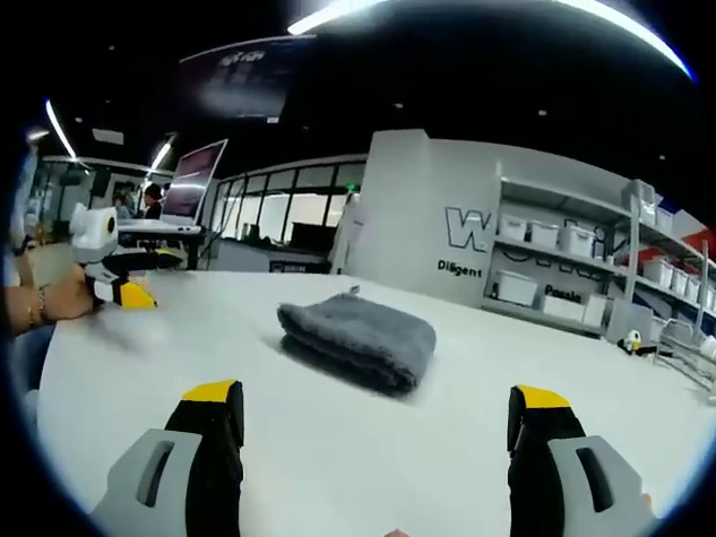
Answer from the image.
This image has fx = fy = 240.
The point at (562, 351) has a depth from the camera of 45 centimetres.
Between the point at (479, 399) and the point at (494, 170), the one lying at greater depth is the point at (494, 170).
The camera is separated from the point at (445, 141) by 263 centimetres.
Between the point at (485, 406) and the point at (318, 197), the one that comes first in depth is the point at (485, 406).
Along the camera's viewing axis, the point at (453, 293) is 254 centimetres out.
